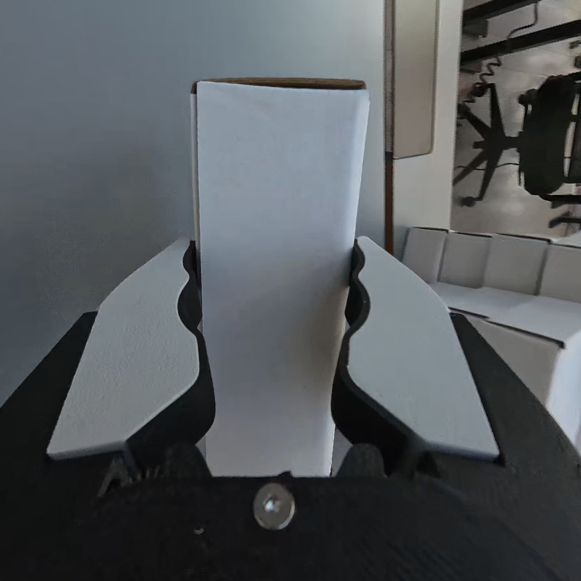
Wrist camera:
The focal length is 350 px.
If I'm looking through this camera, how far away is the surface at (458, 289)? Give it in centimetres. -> It's about 40.4 centimetres away.
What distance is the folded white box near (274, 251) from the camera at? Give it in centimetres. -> About 11.6 centimetres from the camera.
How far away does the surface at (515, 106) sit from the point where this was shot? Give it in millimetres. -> It's roughly 2402 millimetres from the lens.
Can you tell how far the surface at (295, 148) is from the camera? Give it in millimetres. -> Estimated at 104 millimetres.
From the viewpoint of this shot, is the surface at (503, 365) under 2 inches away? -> no
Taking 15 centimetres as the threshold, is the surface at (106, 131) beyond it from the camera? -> yes
